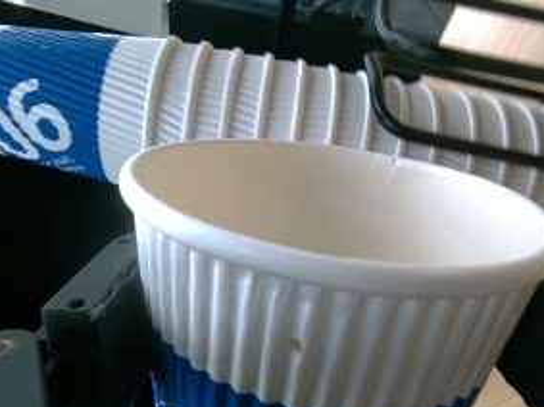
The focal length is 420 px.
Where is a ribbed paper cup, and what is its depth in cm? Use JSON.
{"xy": [346, 265], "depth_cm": 4.7}
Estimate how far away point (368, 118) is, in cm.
18.0
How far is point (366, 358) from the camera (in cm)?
5.2
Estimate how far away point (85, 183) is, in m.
1.368
